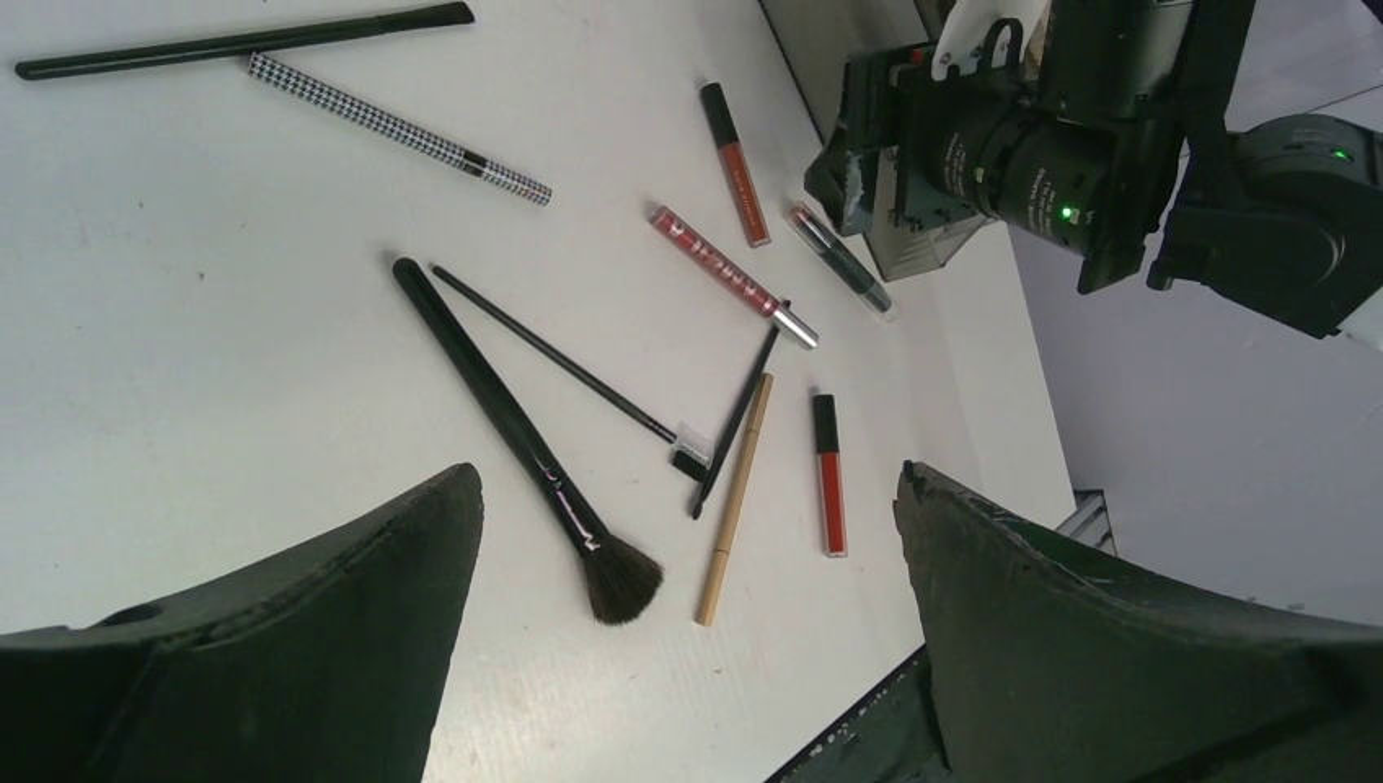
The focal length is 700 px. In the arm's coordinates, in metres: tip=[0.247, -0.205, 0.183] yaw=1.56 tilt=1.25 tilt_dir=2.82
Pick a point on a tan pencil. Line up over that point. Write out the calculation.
Tan pencil: pixel (765, 382)
Going straight down, the gripper lands at: (398, 521)
Error right in the image: about 0.208 m
Error up in the image: about 0.091 m
Image right, in the arm's axes = (cos(yaw), sin(yaw)) = (cos(1.56), sin(1.56)) = (0.011, 1.000)
Image up, in the arm's axes = (-sin(yaw), cos(yaw)) = (-1.000, 0.011)
Move = error right * image right + error up * image up = 0.208 * (0.011, 1.000) + 0.091 * (-1.000, 0.011) = (-0.089, 0.209) m
New position = tip + move = (0.247, -0.205) + (-0.089, 0.209) = (0.158, 0.004) m
Length of the move = sqrt((-0.089)^2 + 0.209^2) = 0.227 m
Lined up already (within 0.02 m)? 0.227 >= 0.02, so no
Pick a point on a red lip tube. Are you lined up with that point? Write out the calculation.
Red lip tube: pixel (822, 403)
Going straight down, the gripper lands at: (398, 521)
Error right in the image: about 0.259 m
Error up in the image: about 0.085 m
Image right, in the arm's axes = (cos(yaw), sin(yaw)) = (cos(1.56), sin(1.56)) = (0.011, 1.000)
Image up, in the arm's axes = (-sin(yaw), cos(yaw)) = (-1.000, 0.011)
Move = error right * image right + error up * image up = 0.259 * (0.011, 1.000) + 0.085 * (-1.000, 0.011) = (-0.082, 0.260) m
New position = tip + move = (0.247, -0.205) + (-0.082, 0.260) = (0.165, 0.055) m
Length of the move = sqrt((-0.082)^2 + 0.260^2) = 0.273 m
Lined up (within 0.02 m)? 0.273 >= 0.02, so no
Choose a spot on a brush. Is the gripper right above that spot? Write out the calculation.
Brush: pixel (622, 570)
Going straight down, the gripper lands at: (398, 521)
Error right in the image: about 0.101 m
Error up in the image: about -0.019 m
Image right, in the arm's axes = (cos(yaw), sin(yaw)) = (cos(1.56), sin(1.56)) = (0.011, 1.000)
Image up, in the arm's axes = (-sin(yaw), cos(yaw)) = (-1.000, 0.011)
Move = error right * image right + error up * image up = 0.101 * (0.011, 1.000) + (-0.019) * (-1.000, 0.011) = (0.020, 0.101) m
New position = tip + move = (0.247, -0.205) + (0.020, 0.101) = (0.267, -0.104) m
Length of the move = sqrt(0.020^2 + 0.101^2) = 0.103 m
Lined up (within 0.02 m)? 0.103 >= 0.02, so no
